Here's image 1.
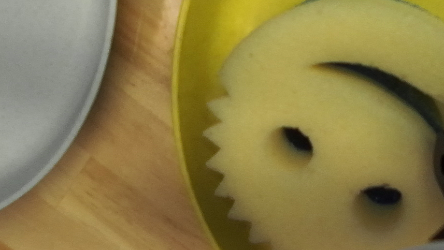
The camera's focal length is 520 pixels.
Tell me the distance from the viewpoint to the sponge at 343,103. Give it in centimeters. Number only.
15.2
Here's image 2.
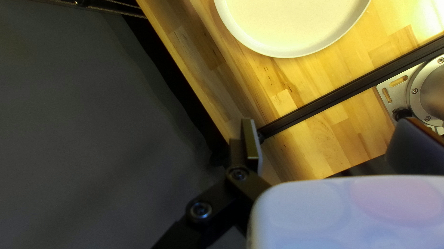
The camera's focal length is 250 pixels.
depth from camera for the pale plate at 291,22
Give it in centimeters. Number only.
41.0
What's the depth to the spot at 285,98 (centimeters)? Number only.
45.7
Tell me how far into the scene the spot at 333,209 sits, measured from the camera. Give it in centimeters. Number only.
6.9
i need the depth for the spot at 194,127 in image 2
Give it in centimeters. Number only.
63.5
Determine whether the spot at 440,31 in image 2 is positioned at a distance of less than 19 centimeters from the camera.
No.
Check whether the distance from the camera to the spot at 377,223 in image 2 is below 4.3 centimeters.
No.
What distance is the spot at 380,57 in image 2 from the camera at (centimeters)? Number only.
41.0
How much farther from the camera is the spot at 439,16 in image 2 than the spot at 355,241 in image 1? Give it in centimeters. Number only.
20.6
